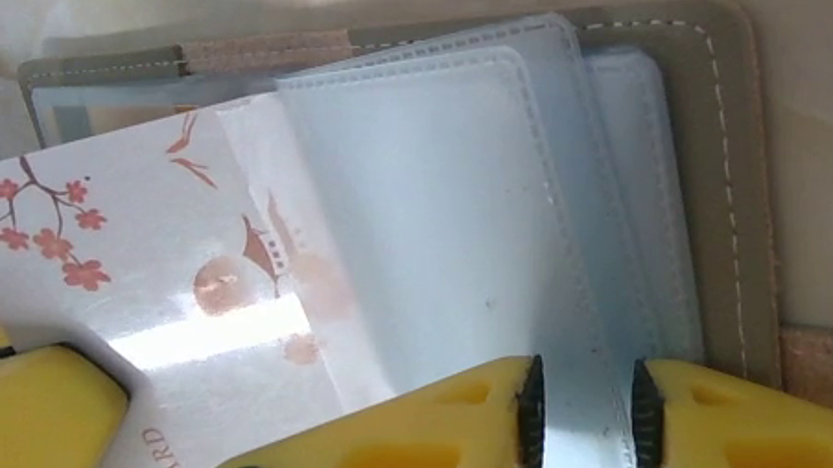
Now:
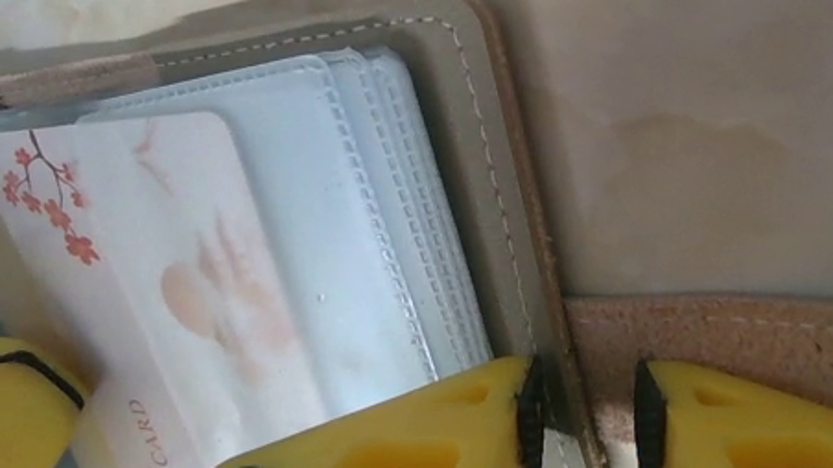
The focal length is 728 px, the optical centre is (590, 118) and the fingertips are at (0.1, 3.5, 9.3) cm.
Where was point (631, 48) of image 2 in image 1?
out of view
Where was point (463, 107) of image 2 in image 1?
[706, 118]
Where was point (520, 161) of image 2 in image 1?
[760, 180]
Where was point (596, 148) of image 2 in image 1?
out of view
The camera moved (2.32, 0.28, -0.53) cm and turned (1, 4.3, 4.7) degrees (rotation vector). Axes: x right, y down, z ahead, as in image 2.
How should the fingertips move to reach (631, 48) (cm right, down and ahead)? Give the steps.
In image 1: out of view, so can't triangulate
Estimated depth ≈ 8.0 cm
Right of the camera = (x - centre x) · depth / focal length = (631 - 590) · 8.0 / 728 = 0.5 cm
Down from the camera = (y - centre y) · depth / focal length = (48 - 118) · 8.0 / 728 = -0.8 cm
From the fingertips = (right, down, depth) - fingertips = (0.5, -0.8, 8.0) - (0.1, 3.5, 9.3) = (0.4, -4.3, -1.3) cm
Is that point where the fingertips would close? no
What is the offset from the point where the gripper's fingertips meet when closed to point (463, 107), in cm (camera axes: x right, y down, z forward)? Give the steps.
In image 1: (706, 118)
Lens distortion: small
Corrected for the turn = (706, 118) rotated by (-1, -4.3, -4.7) degrees = (651, 123)
Disparity in x = 651 - 463 = 188 px
Pixels from centre = 651 - 590 = 61 px
Depth = (focal length · move right - pixels from centre · move ahead) / disparity = (728 · 2.32 - 61 · (-0.53)) / 188 = (1688.96 - (-32.33)) / 188 = 1721.29 / 188 = 9.2 cm
Right of the camera = (x - centre x) · depth / focal length = (463 - 590) · 9.2 / 728 = -1.6 cm
Down from the camera = (y - centre y) · depth / focal length = (107 - 118) · 9.2 / 728 = -0.1 cm
From the fingertips = (right, down, depth) - fingertips = (-1.6, -0.1, 9.2) - (0.1, 3.5, 9.3) = (-1.7, -3.6, -0.1) cm
Is that point where the fingertips would close? no
